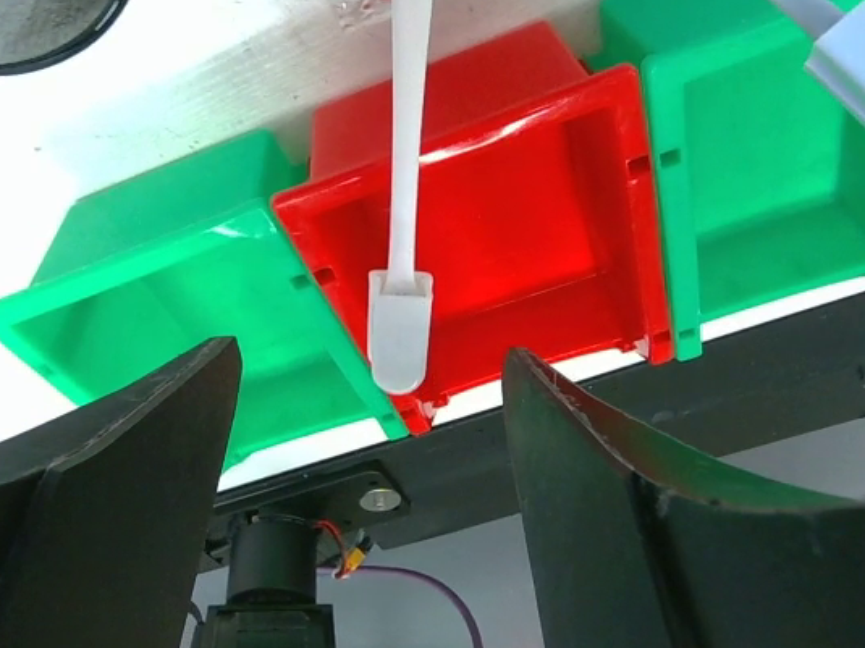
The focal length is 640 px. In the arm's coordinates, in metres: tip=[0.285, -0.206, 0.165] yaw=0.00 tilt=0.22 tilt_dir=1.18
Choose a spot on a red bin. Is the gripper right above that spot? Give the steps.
Red bin: at (539, 218)
Spot straight below the gripper: (358, 194)
Offset right in the image ~ 0.089 m
Offset up in the image ~ -0.065 m
Image right, in the arm's axes = (cos(yaw), sin(yaw)) = (cos(0.00), sin(0.00)) = (1.000, 0.000)
Image up, in the arm's axes = (-sin(yaw), cos(yaw)) = (0.000, 1.000)
Move = offset right * image right + offset up * image up = 0.089 * (1.000, 0.000) + (-0.065) * (0.000, 1.000) = (0.089, -0.065) m
Goal = tip + move = (0.285, -0.206) + (0.089, -0.065) = (0.374, -0.271) m
Length of the move = sqrt(0.089**2 + (-0.065)**2) = 0.110 m
Lined up (within 0.02 m)? 0.110 >= 0.02, so no
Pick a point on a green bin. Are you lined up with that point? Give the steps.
Green bin: at (172, 259)
Spot straight below the gripper: (358, 194)
Offset right in the image ~ -0.064 m
Offset up in the image ~ -0.024 m
Image right, in the arm's axes = (cos(yaw), sin(yaw)) = (cos(0.00), sin(0.00)) = (1.000, 0.000)
Image up, in the arm's axes = (-sin(yaw), cos(yaw)) = (0.000, 1.000)
Move = offset right * image right + offset up * image up = -0.064 * (1.000, 0.000) + (-0.024) * (0.000, 1.000) = (-0.064, -0.024) m
Goal = tip + move = (0.285, -0.206) + (-0.064, -0.024) = (0.221, -0.230) m
Length of the move = sqrt((-0.064)**2 + (-0.024)**2) = 0.068 m
Lined up (within 0.02 m)? 0.068 >= 0.02, so no
